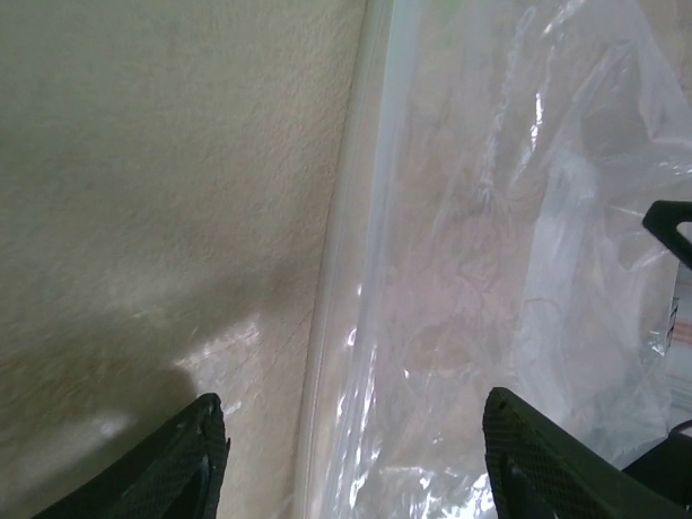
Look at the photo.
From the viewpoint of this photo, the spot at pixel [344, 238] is 12.2 cm away.
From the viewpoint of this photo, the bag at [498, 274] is 19.4 cm away.
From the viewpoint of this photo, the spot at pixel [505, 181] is 18.2 cm away.
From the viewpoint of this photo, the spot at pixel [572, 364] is 29.5 cm away.
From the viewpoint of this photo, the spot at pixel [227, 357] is 10.3 cm away.
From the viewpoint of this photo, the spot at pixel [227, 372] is 10.3 cm away.
